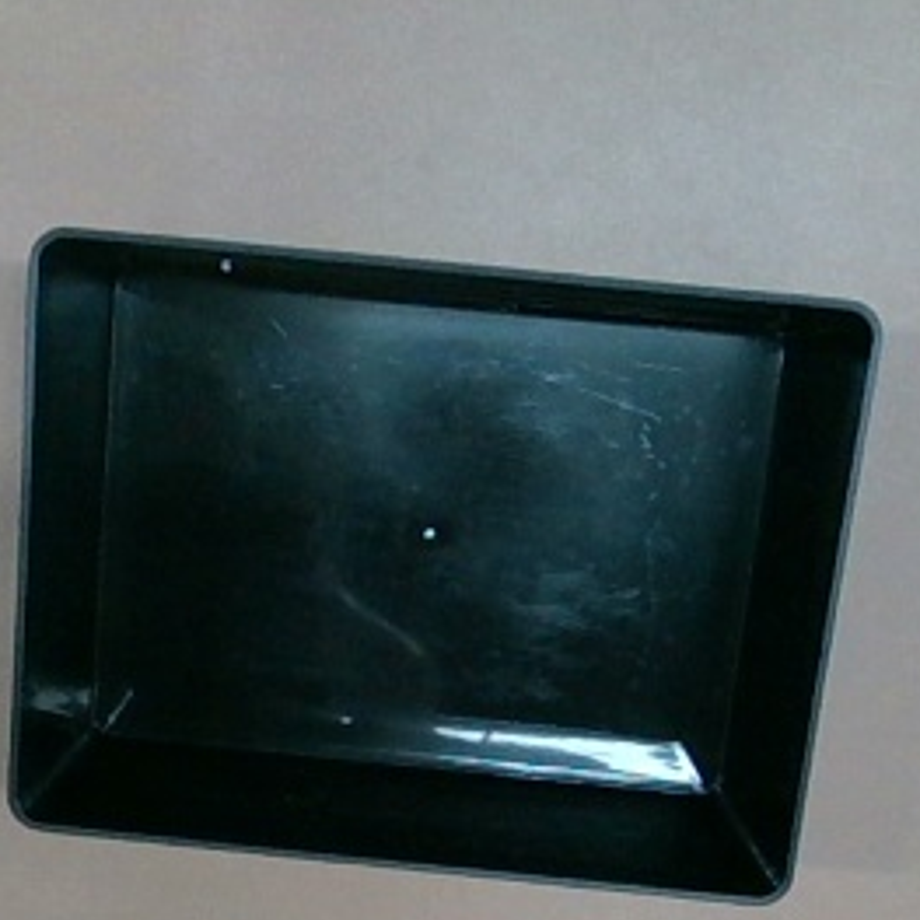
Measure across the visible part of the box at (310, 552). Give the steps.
Real size ≈ 33.1 cm
Endpoints: (24, 522), (835, 607)
Apparent size = √((835 - 24)² + (607 - 522)²) = 815 px
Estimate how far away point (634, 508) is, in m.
0.625
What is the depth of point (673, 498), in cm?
62.2
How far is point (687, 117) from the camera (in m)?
0.588
